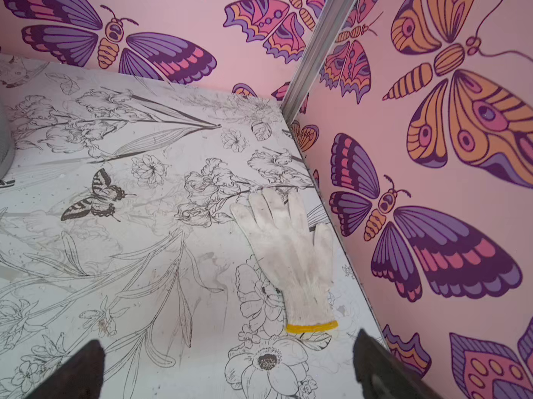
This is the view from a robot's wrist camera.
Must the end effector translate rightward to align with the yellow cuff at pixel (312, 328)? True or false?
true

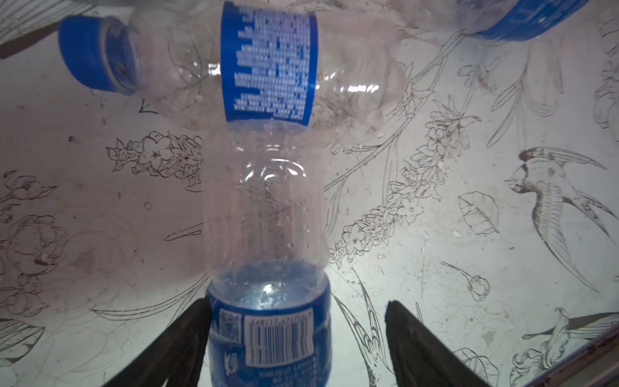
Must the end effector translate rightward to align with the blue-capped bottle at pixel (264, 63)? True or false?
false

